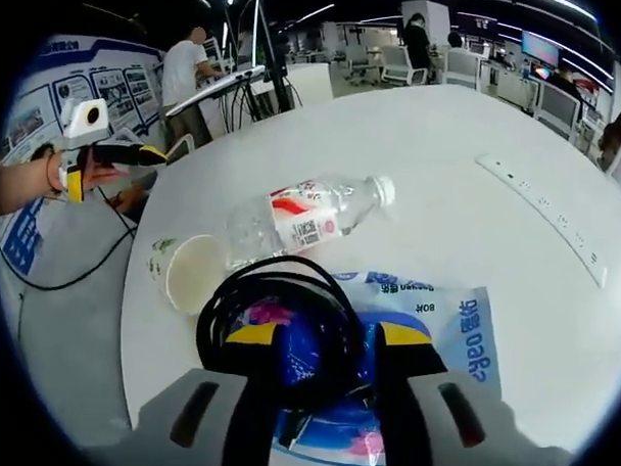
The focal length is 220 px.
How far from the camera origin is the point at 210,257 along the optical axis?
0.586 ft

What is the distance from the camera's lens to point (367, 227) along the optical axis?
0.691ft

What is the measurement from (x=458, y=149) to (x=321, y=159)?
0.753 ft

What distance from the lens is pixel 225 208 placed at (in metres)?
0.282

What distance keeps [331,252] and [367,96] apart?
54.4 cm

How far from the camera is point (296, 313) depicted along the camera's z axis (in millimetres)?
145

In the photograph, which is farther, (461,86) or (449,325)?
(461,86)

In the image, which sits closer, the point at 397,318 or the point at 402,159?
the point at 397,318

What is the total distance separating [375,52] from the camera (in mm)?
3127

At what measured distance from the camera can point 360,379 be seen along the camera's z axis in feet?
0.323

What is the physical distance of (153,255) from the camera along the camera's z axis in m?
0.167

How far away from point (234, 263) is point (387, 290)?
13.5 cm

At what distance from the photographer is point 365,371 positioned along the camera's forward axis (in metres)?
0.102

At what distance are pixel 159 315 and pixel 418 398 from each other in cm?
25.2

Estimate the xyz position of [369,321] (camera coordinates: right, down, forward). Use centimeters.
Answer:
(4.1, 6.3, 13.9)

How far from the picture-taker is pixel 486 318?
0.345 feet

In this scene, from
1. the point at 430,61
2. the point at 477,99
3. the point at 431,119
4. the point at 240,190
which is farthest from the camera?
the point at 430,61

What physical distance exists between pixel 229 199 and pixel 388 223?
0.712ft

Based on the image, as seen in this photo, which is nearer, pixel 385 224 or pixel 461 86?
pixel 385 224

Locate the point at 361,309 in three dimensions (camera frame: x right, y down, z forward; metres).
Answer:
(0.037, 0.057, 0.152)

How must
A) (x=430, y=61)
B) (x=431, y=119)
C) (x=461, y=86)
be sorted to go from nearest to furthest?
(x=431, y=119)
(x=461, y=86)
(x=430, y=61)

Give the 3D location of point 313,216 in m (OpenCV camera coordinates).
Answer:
(0.002, -0.013, 0.171)

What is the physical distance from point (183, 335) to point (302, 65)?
2216mm
